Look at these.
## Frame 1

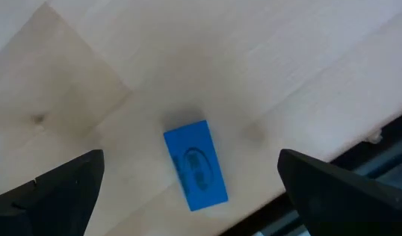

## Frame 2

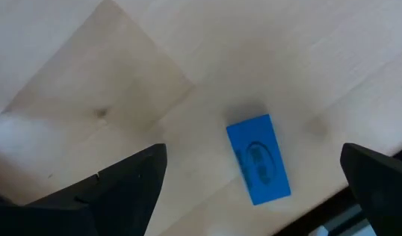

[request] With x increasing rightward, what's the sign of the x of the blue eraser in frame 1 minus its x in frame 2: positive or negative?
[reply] Negative.
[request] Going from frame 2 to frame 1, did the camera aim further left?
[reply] No.
